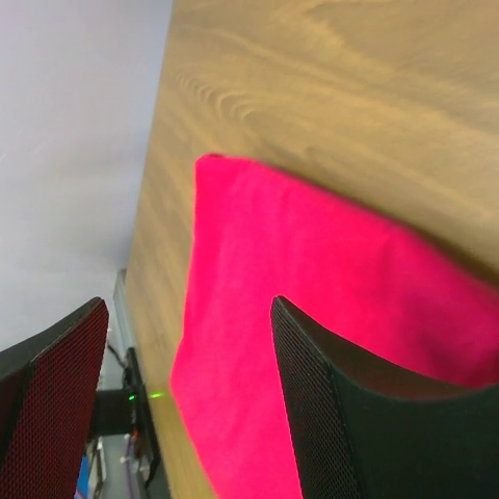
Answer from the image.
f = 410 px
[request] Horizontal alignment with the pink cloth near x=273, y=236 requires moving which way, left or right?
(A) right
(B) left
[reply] (A) right
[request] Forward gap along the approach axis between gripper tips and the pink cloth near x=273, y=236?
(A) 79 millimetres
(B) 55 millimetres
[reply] (A) 79 millimetres
